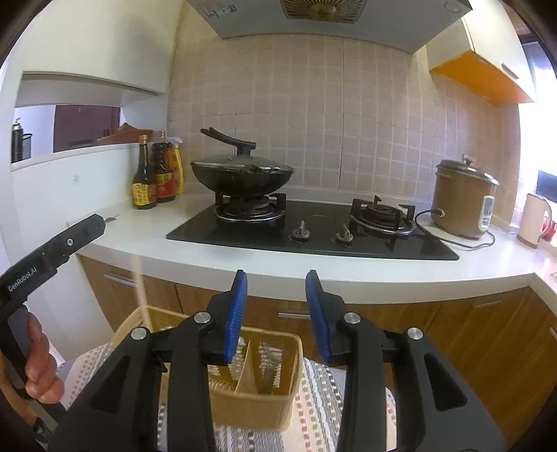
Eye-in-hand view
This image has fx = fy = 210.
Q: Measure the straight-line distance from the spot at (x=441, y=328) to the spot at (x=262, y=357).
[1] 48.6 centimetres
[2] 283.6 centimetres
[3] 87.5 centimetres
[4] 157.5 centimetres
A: [1] 48.6 centimetres
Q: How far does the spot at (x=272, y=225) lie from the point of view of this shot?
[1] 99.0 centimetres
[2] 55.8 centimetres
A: [2] 55.8 centimetres
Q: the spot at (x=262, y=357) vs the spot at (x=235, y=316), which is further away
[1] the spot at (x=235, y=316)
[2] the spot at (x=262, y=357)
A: [2] the spot at (x=262, y=357)
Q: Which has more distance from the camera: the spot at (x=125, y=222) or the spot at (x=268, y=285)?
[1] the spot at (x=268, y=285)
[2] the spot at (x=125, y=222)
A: [2] the spot at (x=125, y=222)
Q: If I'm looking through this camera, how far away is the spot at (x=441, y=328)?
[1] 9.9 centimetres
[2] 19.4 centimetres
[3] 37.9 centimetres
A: [3] 37.9 centimetres
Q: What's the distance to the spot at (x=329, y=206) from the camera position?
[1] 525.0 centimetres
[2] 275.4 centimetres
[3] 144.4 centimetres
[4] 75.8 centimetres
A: [4] 75.8 centimetres
